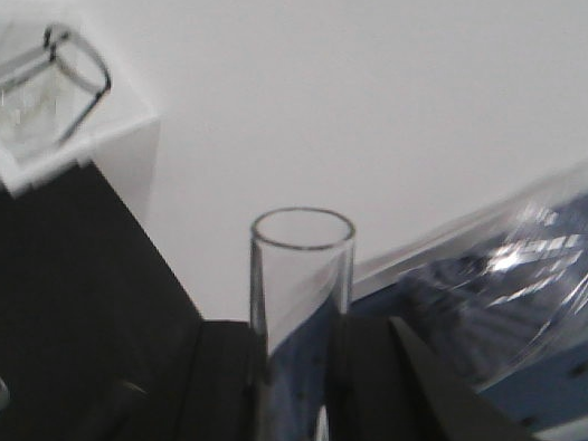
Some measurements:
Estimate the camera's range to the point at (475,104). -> Looks like 25.6 inches.
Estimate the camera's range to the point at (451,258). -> Looks like 24.7 inches.
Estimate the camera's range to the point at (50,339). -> Looks like 21.1 inches.
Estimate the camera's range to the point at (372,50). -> Looks like 25.2 inches.
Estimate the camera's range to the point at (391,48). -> Looks like 25.1 inches.
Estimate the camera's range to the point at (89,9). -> Looks like 25.5 inches.
